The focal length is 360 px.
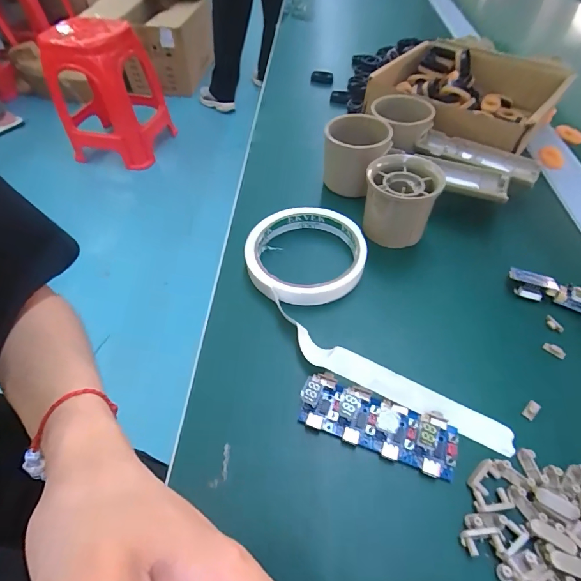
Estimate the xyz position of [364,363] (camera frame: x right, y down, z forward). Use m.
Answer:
(0.043, 0.042, 0.206)

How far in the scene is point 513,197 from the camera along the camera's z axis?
30.6 cm

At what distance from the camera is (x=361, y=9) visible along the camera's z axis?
733 millimetres

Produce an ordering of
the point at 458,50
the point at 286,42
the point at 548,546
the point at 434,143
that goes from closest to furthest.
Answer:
the point at 548,546 → the point at 434,143 → the point at 458,50 → the point at 286,42

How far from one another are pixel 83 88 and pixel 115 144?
45.4cm

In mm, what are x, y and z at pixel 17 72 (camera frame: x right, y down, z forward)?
(-1325, -1058, 1733)

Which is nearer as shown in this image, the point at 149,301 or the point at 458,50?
the point at 458,50

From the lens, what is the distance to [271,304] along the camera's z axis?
0.864 ft

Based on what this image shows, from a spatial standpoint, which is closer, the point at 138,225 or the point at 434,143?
the point at 434,143

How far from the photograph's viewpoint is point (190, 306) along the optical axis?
197.9cm

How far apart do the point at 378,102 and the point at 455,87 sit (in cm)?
10.6

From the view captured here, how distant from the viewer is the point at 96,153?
152.0 cm

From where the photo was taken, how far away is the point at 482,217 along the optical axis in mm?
300

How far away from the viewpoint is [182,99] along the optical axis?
1818 mm

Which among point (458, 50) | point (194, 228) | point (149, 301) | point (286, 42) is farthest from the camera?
point (149, 301)

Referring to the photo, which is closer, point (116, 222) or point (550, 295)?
point (550, 295)

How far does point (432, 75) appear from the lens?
15.88 inches

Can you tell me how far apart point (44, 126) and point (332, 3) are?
1.729 meters

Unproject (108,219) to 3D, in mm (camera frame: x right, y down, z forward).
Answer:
(-916, -356, 1801)

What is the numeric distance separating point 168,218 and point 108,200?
30.0 centimetres

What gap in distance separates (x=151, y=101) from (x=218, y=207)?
21.05 inches

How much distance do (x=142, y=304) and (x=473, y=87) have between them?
1896 mm

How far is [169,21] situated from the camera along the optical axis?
158.7 cm
